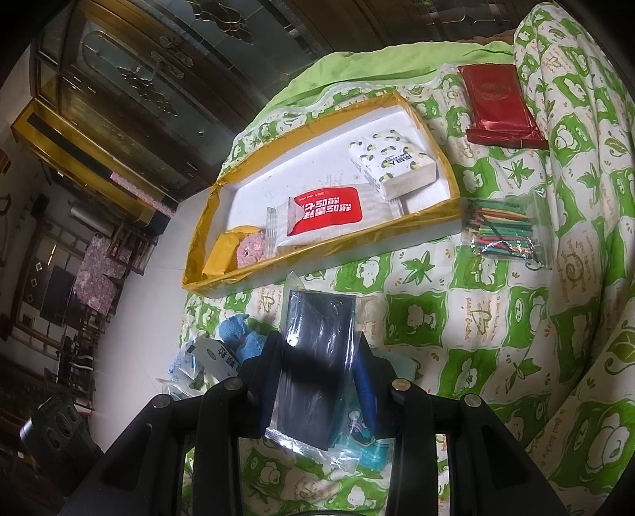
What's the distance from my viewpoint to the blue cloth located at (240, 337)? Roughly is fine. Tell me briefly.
0.20 m.

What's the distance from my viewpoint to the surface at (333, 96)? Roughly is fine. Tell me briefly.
0.28 m.

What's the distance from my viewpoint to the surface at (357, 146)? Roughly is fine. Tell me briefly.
0.20 m.

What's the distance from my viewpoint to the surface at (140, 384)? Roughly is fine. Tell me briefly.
1.48 m.

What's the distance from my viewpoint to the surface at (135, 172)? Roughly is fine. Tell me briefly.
1.89 m.

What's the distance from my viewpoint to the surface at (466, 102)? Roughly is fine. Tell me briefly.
0.17 m.

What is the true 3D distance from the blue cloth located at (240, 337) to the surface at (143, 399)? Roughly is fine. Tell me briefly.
About 1.96 m.

